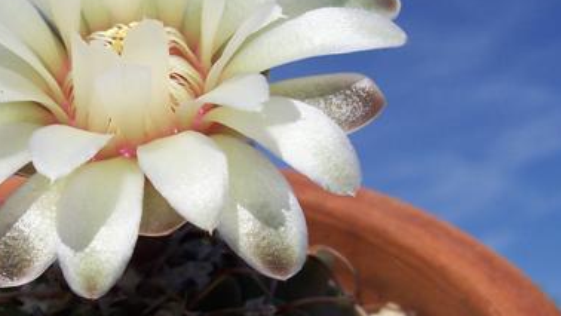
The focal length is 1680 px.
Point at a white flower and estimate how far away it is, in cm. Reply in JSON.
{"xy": [132, 77], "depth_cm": 14.9}
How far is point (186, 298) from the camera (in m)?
0.163
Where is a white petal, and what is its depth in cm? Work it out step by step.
Pixel: (315, 39)
Opposite edges: (230, 60), (394, 24)
Size in pixels = sqrt((394 - 230)^2 + (60 - 24)^2) = 168 px
Real size: about 1.5 cm
Depth = focal length * real size / size in pixels = 1680 * 1.5 / 168 = 15.0 cm
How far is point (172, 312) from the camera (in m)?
0.160
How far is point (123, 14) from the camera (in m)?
0.163
